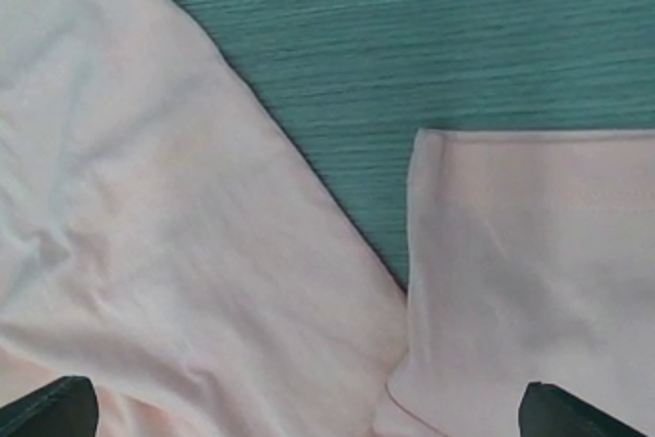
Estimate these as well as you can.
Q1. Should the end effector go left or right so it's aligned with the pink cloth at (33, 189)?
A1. Left.

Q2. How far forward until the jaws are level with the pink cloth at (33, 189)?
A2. 187 millimeters.

